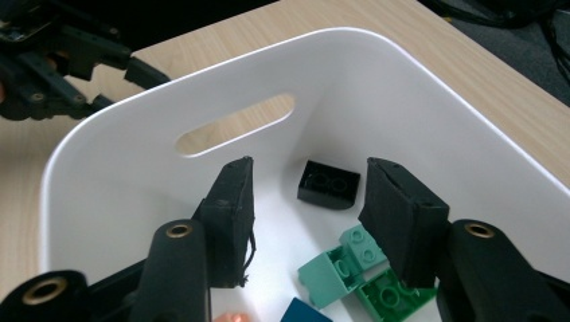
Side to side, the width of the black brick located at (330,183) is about 4.6 centimetres.
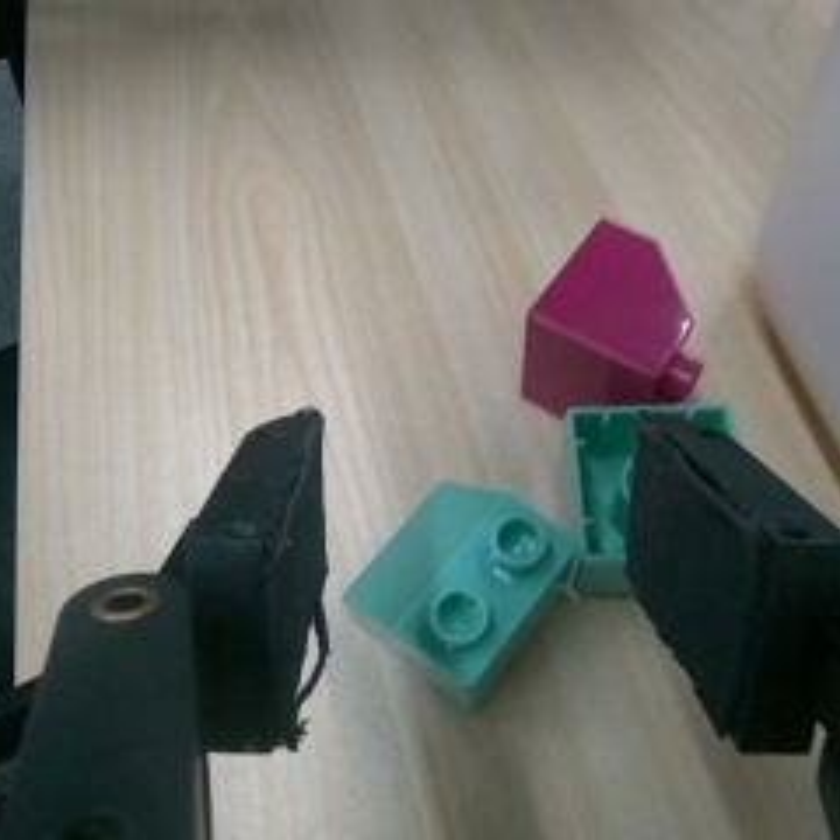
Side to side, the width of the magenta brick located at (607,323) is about 3.1 centimetres.
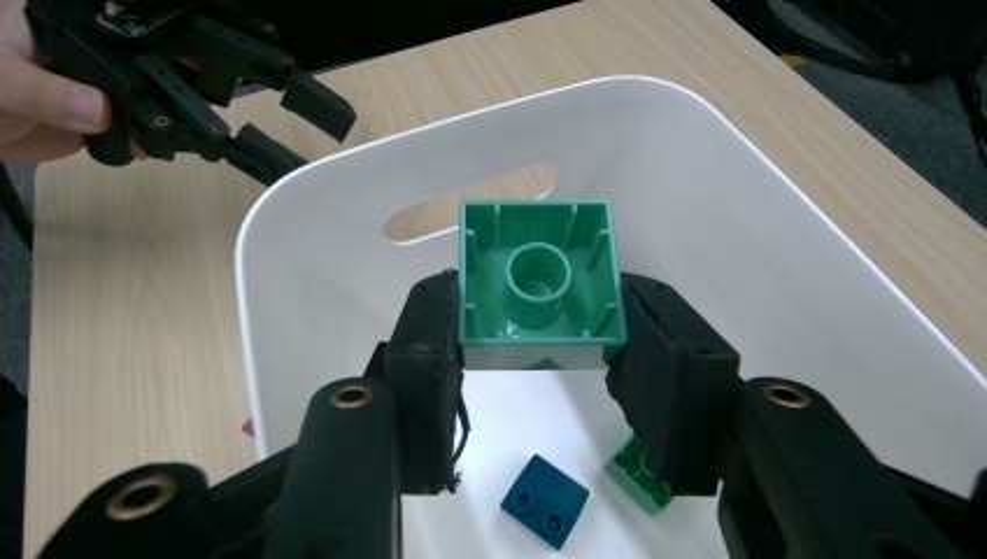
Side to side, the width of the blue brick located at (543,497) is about 3.2 centimetres.
